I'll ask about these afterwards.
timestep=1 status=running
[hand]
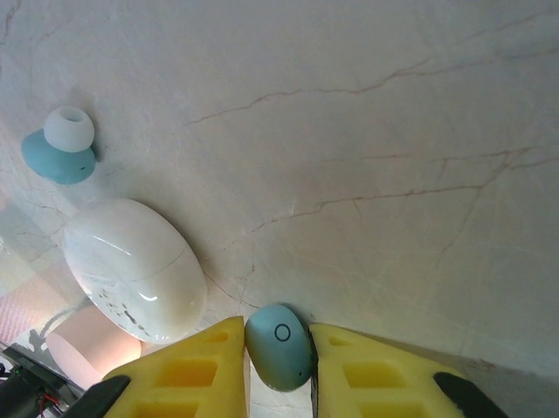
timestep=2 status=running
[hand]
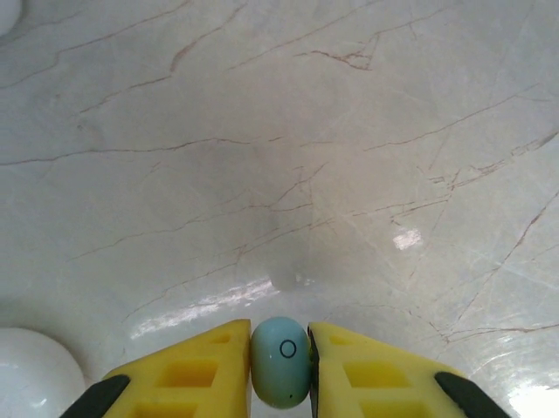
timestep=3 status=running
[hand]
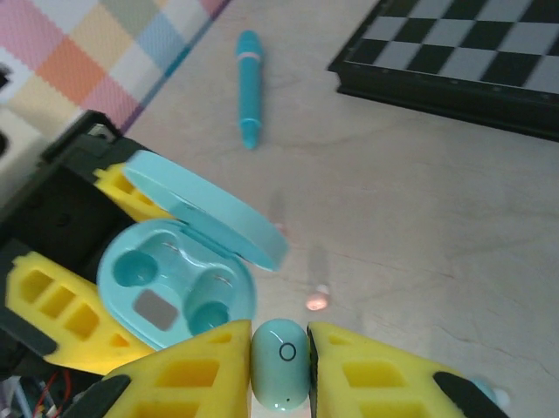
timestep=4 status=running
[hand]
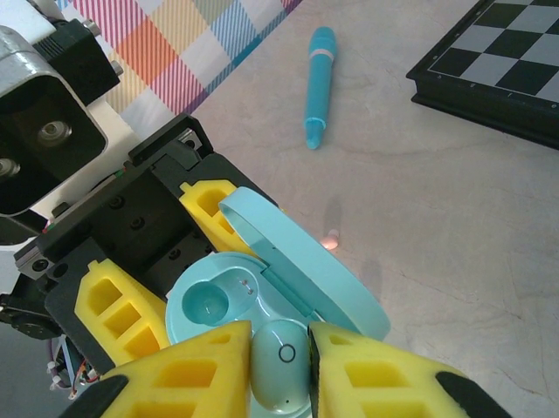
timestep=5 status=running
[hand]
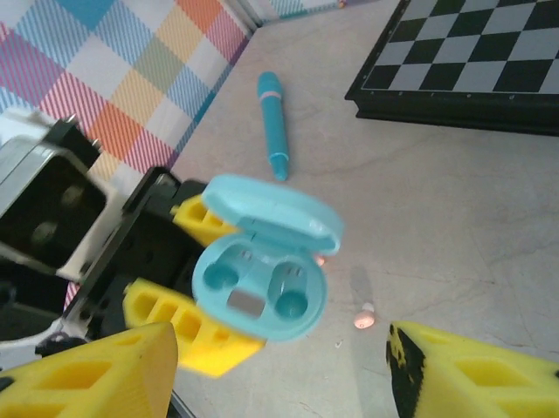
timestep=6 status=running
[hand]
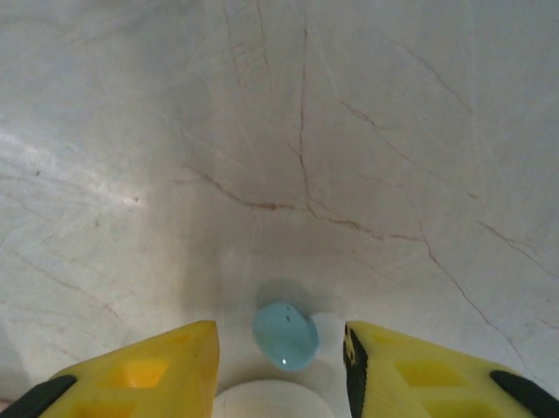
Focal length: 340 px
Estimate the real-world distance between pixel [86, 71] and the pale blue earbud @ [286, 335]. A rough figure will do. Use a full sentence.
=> As the crow flies, pixel [86, 71] to the pale blue earbud @ [286, 335] is 8 centimeters.
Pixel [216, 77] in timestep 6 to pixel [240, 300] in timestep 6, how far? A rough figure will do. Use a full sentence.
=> Measured point to point, pixel [216, 77] in timestep 6 and pixel [240, 300] in timestep 6 are 6 centimeters apart.
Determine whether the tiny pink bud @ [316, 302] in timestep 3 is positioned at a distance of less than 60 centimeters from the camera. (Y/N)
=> Y.
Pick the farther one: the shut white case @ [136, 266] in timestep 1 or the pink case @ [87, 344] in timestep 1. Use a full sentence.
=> Of the pair the shut white case @ [136, 266] in timestep 1 and the pink case @ [87, 344] in timestep 1, the one farther out is the pink case.
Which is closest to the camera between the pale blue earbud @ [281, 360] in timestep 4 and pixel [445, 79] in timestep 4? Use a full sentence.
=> Between the pale blue earbud @ [281, 360] in timestep 4 and pixel [445, 79] in timestep 4, the one closer to the camera is the pale blue earbud @ [281, 360] in timestep 4.
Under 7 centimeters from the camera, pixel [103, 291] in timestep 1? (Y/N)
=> N.
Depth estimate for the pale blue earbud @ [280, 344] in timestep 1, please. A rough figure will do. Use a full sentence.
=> The distance from the camera to the pale blue earbud @ [280, 344] in timestep 1 is 8 centimeters.
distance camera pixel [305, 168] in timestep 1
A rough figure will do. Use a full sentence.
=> Pixel [305, 168] in timestep 1 has a depth from the camera of 7 centimeters.
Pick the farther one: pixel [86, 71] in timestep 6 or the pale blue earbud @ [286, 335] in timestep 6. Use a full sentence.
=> Of pixel [86, 71] in timestep 6 and the pale blue earbud @ [286, 335] in timestep 6, the more distant from the viewpoint is the pale blue earbud @ [286, 335] in timestep 6.
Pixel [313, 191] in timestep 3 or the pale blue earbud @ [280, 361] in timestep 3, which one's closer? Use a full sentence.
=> Looking at the pale blue earbud @ [280, 361] in timestep 3 and pixel [313, 191] in timestep 3, the camera sits closer to the pale blue earbud @ [280, 361] in timestep 3.
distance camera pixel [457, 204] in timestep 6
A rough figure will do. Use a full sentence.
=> From the lens, pixel [457, 204] in timestep 6 is about 9 centimeters away.
